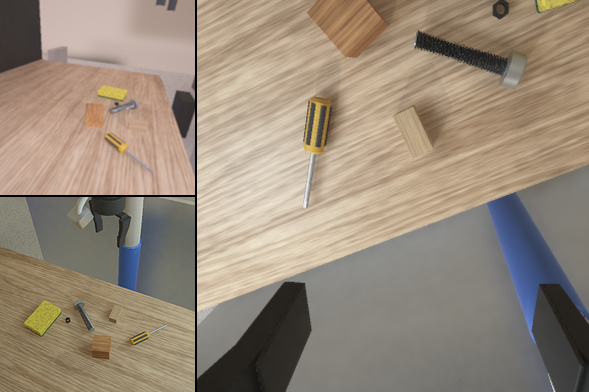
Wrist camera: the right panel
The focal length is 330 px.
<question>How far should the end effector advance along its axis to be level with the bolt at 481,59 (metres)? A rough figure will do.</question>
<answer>0.29 m.</answer>
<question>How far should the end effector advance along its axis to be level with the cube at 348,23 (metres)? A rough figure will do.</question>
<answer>0.28 m.</answer>
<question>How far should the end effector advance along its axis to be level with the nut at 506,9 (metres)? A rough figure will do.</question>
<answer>0.31 m.</answer>
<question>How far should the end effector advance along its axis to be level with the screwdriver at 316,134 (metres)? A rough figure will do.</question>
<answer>0.30 m.</answer>
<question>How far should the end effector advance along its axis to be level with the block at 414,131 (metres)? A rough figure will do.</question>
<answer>0.30 m.</answer>
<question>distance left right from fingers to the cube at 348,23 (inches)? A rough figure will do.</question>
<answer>Left: 3 in.</answer>
